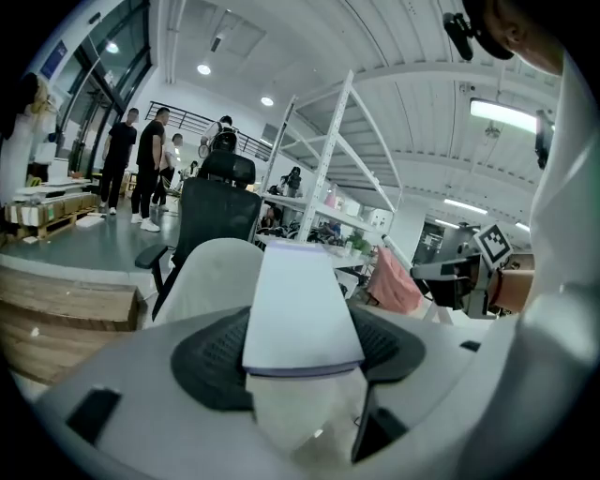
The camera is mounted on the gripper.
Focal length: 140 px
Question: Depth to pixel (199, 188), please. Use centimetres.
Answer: about 71.3 cm

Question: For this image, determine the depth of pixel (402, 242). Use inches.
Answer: about 182.8 in

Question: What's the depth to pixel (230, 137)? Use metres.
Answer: about 1.371 m

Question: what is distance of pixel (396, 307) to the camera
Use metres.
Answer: about 1.211 m

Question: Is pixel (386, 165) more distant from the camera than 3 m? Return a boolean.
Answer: false

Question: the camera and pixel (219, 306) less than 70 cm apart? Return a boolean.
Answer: true

